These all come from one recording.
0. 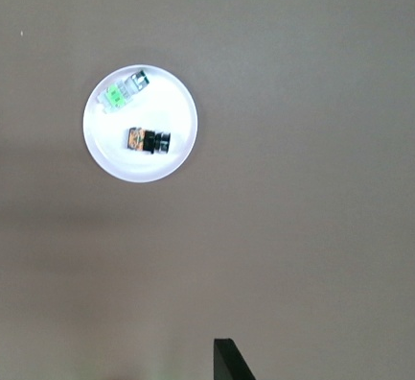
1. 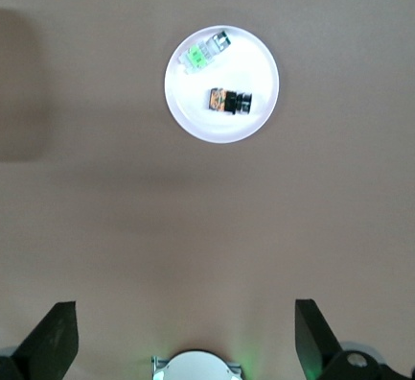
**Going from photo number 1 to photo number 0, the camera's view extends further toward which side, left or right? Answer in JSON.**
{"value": "right"}

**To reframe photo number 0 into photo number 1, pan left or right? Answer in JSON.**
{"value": "left"}

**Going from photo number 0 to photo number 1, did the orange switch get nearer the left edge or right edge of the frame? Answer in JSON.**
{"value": "right edge"}

